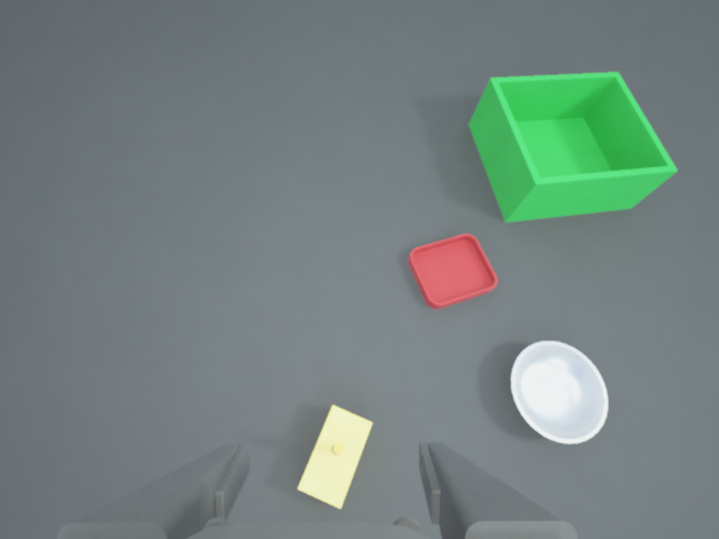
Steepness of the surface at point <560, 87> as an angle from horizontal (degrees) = 90
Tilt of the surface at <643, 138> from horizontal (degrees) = 89
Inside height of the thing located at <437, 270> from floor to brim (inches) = 0.3
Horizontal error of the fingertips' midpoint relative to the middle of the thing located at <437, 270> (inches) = 8.0
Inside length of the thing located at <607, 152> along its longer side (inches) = 5.4
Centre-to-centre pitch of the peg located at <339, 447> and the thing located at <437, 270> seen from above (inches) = 7.5
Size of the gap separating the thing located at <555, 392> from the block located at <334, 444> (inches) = 4.6
